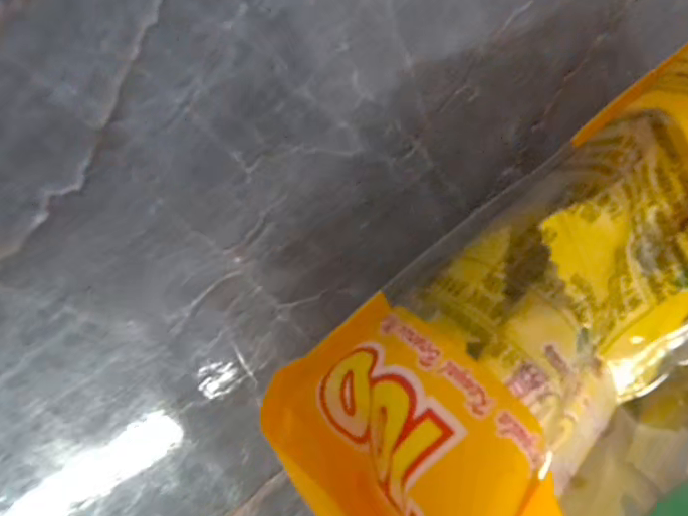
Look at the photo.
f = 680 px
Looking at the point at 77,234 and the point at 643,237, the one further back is the point at 77,234.
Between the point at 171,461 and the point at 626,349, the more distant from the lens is the point at 171,461.
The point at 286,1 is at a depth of 13.7 centimetres.
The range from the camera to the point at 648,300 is 10.0 centimetres.
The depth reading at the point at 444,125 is 15.4 centimetres.
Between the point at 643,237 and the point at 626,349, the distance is 1.8 centimetres.
